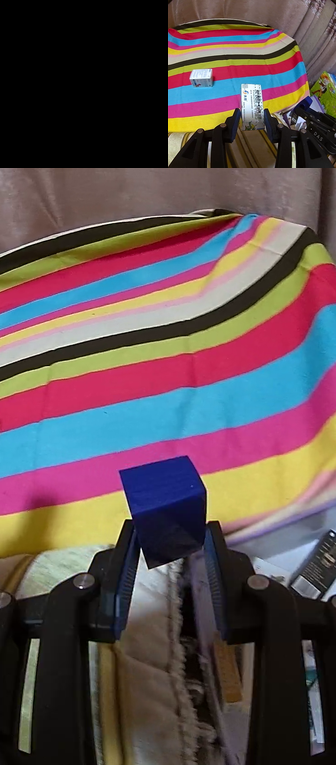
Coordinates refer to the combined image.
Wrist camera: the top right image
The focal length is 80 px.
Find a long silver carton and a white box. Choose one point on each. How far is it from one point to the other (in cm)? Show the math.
Long silver carton: at (252, 106), depth ~ 11.3 cm
White box: at (201, 77), depth ~ 18.5 cm
Offset in the image plane ~ 14.7 cm
Depth offset = 18.5 - 11.3 = 7.2 cm
Straight-line distance = sqrt(offset in the image plane**2 + depth offset**2) = sqrt(14.7**2 + 7.2**2) = 16.4 cm
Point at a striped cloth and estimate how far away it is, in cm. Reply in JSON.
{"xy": [233, 51], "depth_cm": 36.4}
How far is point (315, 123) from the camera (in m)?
0.092
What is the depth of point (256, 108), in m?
0.112
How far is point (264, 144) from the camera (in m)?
0.119
